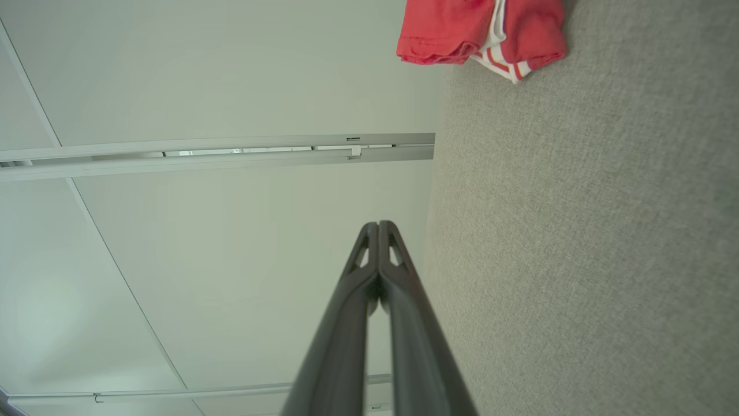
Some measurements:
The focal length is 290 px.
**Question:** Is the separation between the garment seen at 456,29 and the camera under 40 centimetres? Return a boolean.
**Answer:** true

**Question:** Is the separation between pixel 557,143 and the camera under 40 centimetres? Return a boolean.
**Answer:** true

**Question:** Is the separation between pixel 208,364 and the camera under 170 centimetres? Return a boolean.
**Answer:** true

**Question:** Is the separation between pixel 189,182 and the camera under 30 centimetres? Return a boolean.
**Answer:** false

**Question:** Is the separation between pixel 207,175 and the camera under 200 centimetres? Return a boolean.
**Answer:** true

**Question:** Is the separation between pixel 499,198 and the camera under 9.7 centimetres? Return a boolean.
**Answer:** false

